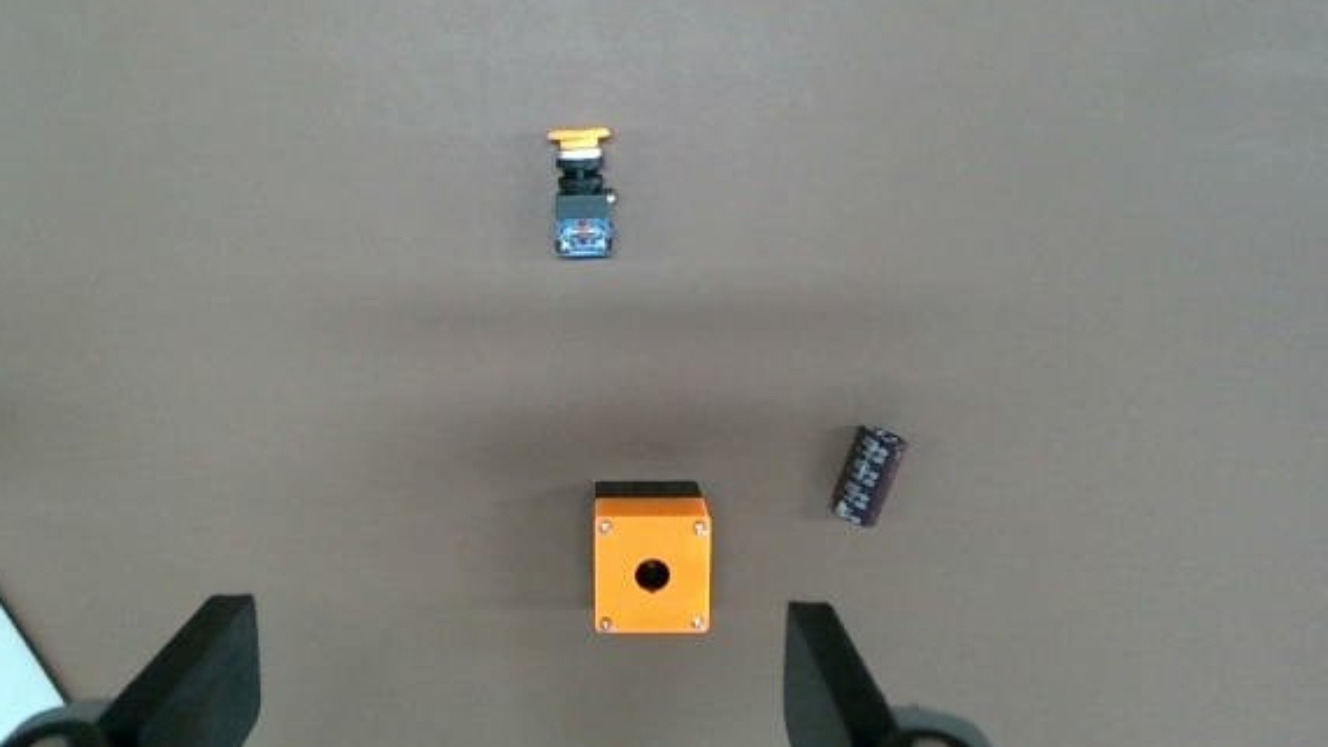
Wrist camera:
gripper opening for the small orange box at pixel x=654, y=527: 7.1 cm
